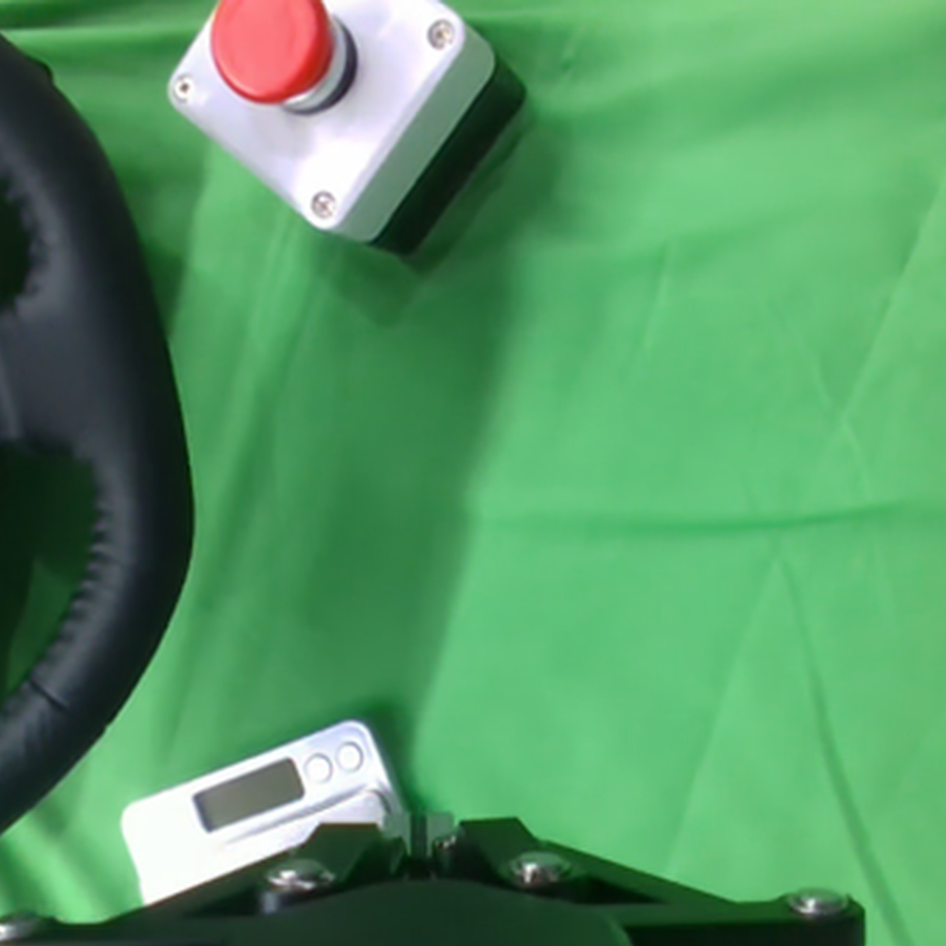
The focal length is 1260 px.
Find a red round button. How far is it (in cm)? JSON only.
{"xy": [280, 73], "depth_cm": 34.1}
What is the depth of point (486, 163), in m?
0.420
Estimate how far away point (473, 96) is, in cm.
38.1
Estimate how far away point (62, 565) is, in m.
0.477
